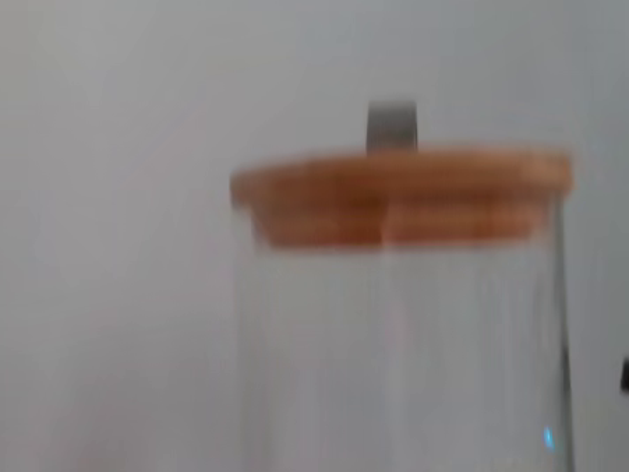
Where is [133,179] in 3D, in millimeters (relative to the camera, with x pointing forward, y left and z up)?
(494, 106, 33)

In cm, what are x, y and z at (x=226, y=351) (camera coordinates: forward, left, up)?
(54.7, 5.7, -7.5)

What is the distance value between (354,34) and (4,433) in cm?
36.2

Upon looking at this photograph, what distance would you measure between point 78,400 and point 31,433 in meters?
0.03

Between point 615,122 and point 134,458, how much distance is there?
0.58 m

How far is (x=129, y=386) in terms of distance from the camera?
0.49 m

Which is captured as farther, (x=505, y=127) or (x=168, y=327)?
(x=505, y=127)

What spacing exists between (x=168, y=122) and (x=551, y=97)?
413 millimetres

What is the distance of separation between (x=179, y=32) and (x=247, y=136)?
0.259ft

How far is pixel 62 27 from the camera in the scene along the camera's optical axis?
1.513ft

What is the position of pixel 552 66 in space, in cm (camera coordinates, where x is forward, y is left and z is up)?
(79.1, -21.6, 15.4)

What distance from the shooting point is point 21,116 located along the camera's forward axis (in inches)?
17.52

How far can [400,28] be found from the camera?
2.138ft

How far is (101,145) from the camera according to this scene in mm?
479

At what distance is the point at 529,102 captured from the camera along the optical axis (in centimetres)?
76.2

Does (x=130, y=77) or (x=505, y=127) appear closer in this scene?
(x=130, y=77)

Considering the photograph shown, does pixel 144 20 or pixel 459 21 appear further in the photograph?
pixel 459 21

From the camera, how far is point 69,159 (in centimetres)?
46.5

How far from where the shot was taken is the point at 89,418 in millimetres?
473

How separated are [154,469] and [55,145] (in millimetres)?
199

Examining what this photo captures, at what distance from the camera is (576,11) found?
32.24 inches
